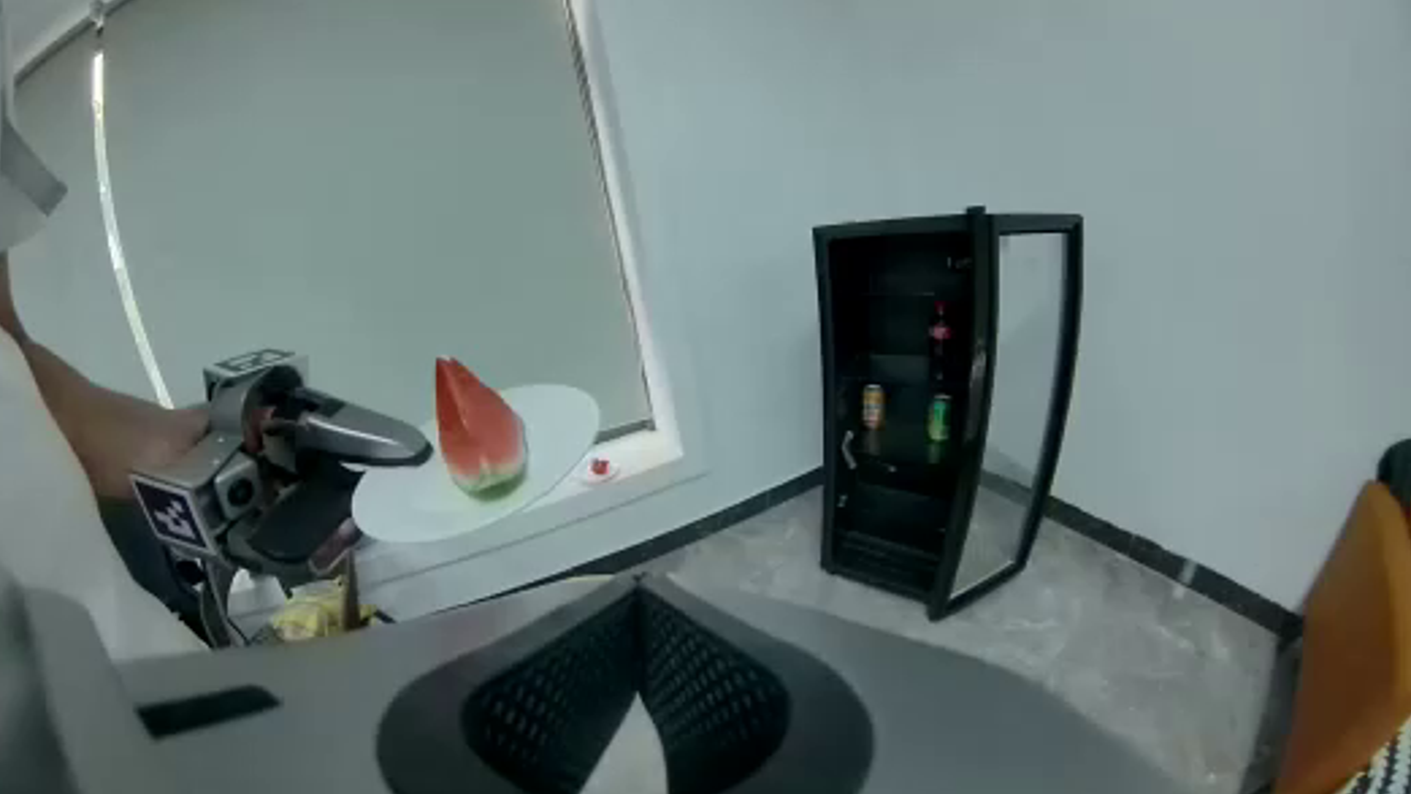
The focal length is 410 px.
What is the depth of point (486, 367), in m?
1.23
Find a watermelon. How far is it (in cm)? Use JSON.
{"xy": [480, 432], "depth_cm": 17.5}
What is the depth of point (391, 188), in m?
1.01
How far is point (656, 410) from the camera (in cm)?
147.2
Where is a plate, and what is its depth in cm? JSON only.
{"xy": [396, 505], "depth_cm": 18.4}
